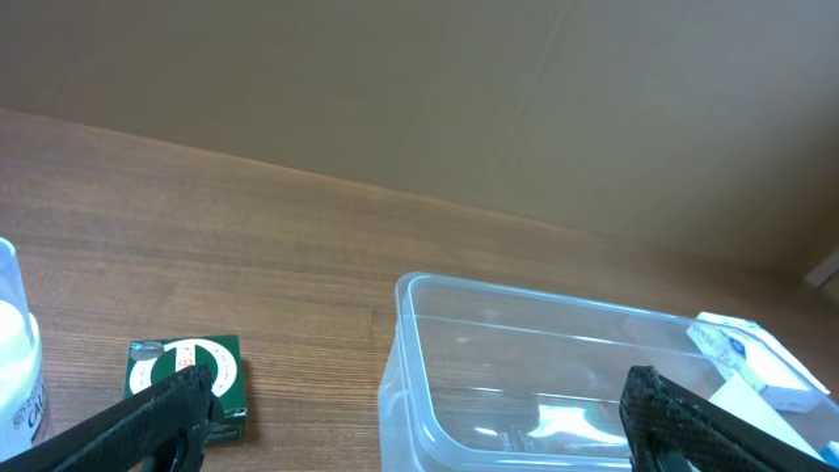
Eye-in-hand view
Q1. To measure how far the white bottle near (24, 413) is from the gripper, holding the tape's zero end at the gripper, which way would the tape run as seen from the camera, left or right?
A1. Left

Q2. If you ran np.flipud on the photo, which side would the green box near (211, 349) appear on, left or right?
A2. Left

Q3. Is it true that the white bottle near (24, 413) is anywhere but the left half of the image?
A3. No

